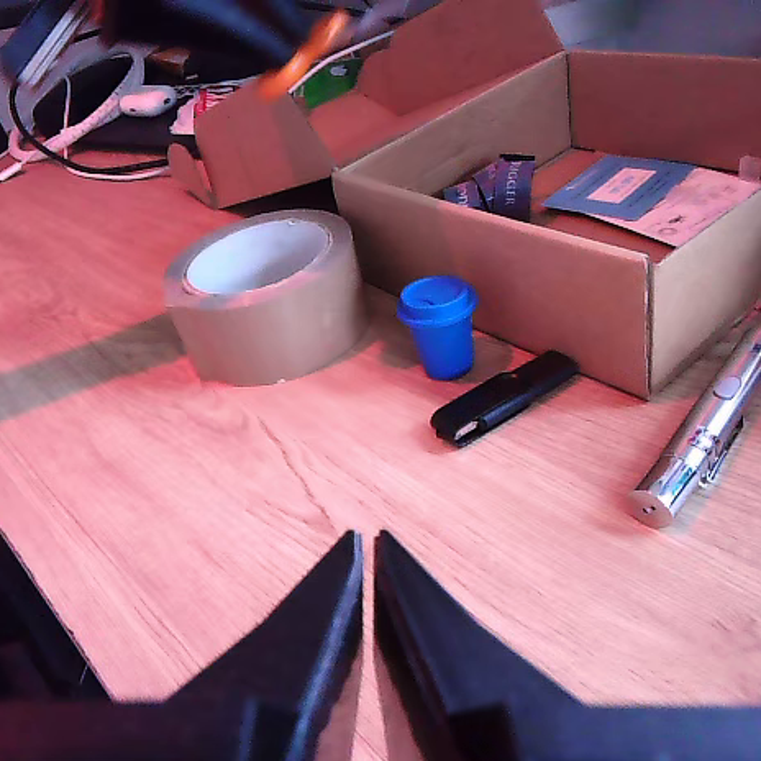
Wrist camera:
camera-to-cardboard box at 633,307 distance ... 11.5 in
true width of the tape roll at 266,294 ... 4.0 in
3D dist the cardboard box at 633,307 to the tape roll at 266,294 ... 6.7 in
